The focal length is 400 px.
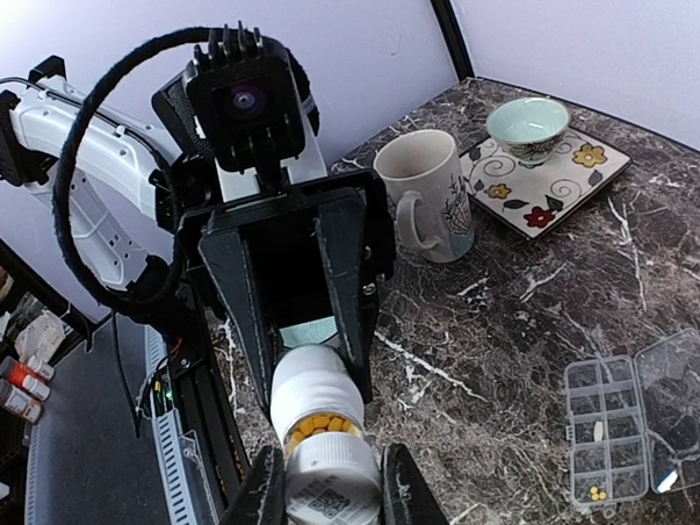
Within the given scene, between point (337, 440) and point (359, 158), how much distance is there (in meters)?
0.685

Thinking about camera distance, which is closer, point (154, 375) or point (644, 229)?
point (644, 229)

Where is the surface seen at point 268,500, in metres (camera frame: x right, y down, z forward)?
(-0.016, 0.049, 0.071)

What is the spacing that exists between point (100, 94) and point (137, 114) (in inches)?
22.57

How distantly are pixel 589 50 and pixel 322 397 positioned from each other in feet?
2.191

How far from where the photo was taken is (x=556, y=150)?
0.505 m

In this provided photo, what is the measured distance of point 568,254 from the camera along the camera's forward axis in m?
0.405

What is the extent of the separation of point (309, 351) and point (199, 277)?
0.262 feet

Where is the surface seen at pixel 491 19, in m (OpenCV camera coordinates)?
(0.280, -0.469, 0.641)

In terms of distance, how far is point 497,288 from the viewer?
0.419m

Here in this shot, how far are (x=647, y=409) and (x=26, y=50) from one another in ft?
3.034

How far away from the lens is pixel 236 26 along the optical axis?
588 mm

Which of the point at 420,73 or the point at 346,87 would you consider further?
the point at 420,73

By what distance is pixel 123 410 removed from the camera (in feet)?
1.709

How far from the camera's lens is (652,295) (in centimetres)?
32.5

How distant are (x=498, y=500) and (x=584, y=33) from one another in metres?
0.641

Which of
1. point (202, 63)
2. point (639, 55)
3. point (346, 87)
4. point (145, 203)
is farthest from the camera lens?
point (346, 87)

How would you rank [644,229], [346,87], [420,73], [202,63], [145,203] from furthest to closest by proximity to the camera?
1. [420,73]
2. [346,87]
3. [644,229]
4. [145,203]
5. [202,63]

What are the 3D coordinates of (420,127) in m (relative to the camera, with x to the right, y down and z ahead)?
(0.135, -0.254, 0.714)

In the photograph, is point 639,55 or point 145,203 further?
point 639,55

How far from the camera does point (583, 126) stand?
1.741 ft

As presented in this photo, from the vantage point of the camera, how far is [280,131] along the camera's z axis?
13.8 cm

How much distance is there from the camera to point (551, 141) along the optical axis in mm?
444
